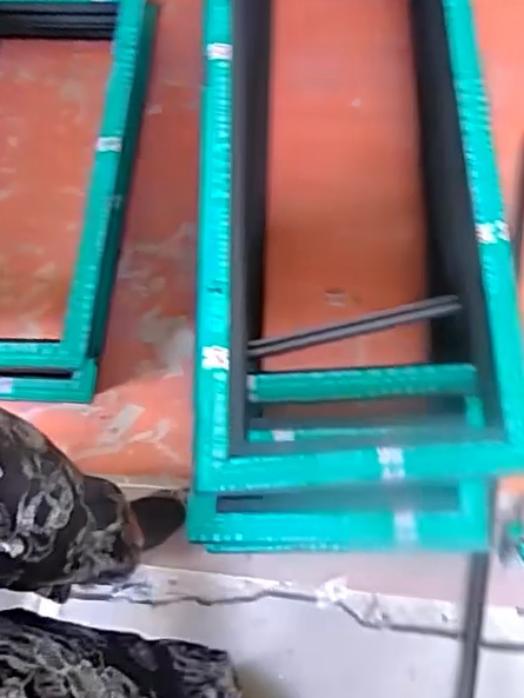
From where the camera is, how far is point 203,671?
0.952 m

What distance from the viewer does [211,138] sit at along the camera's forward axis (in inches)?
43.47

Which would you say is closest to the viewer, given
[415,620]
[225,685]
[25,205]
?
[225,685]

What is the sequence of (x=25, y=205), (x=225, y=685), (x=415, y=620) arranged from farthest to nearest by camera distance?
(x=25, y=205) > (x=415, y=620) > (x=225, y=685)

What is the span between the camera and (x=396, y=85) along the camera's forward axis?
5.179ft

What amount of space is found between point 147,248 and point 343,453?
0.781m

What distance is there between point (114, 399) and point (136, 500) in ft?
0.687

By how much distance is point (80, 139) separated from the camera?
5.187 ft

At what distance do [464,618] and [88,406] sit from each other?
0.824m

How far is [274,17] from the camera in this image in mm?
1619

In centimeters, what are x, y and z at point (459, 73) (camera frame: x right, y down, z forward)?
(34.4, -47.4, 108.1)

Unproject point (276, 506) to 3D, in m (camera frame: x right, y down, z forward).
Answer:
(0.033, 0.254, 1.092)

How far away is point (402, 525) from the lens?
1069mm

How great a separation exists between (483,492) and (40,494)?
0.700 meters

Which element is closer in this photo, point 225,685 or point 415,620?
point 225,685

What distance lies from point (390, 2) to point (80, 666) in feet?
5.182

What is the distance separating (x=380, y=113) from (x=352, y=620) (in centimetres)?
111.1

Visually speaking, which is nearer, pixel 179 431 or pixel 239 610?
pixel 239 610

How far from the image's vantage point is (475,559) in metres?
1.185

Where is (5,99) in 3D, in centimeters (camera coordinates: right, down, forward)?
(-58.2, -58.9, 163.2)

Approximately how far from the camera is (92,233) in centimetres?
130.2

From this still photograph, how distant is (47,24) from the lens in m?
1.632

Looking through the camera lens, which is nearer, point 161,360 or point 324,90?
point 161,360
